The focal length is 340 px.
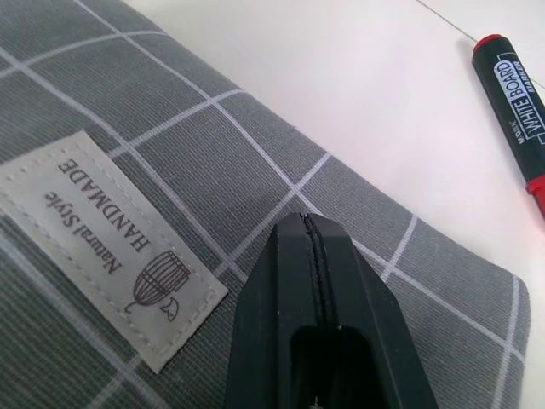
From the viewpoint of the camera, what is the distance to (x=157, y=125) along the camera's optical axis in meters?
0.102

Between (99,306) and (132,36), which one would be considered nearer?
(99,306)

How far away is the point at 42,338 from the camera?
7.1 centimetres

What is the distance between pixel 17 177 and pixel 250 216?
2.35 inches

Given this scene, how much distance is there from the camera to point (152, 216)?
89mm

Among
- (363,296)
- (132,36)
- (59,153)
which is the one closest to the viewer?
(363,296)

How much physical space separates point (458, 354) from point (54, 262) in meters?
0.110

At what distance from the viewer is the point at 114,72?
107mm

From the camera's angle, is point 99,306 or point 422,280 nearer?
point 99,306

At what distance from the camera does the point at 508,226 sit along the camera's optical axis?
163mm

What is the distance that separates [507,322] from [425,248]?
0.033 meters

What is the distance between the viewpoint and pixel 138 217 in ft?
0.286

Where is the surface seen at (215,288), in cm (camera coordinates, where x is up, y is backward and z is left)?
(-2.2, -8.7, 1.4)

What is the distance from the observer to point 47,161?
8.5cm

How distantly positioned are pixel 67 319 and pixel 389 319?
67mm

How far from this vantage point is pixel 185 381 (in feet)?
0.247

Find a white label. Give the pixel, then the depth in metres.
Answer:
(111, 247), 0.081 metres

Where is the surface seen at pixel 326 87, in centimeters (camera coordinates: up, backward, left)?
(6.1, -17.5, -3.1)
